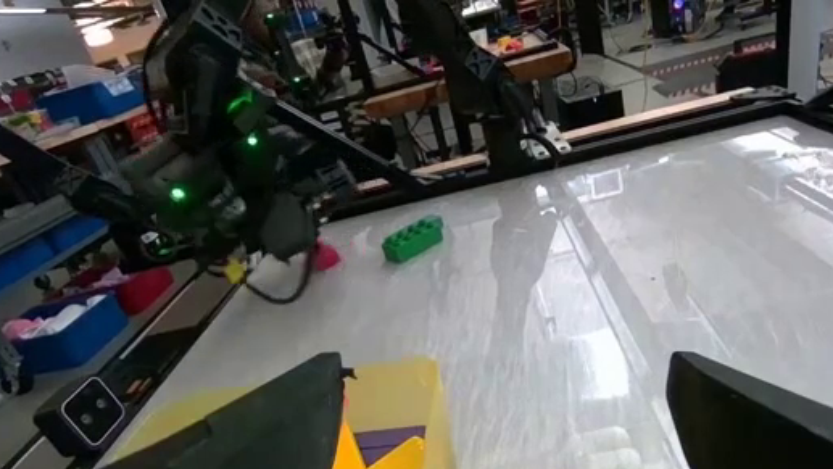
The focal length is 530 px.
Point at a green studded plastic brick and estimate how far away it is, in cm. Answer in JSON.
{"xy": [418, 236], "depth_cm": 60.7}
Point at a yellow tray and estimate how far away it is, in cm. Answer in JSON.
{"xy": [397, 400], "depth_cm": 30.6}
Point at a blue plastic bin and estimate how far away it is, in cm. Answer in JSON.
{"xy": [18, 263], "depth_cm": 258.4}
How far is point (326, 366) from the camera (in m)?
0.099
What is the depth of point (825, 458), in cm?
6.7
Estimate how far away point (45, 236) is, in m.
2.698
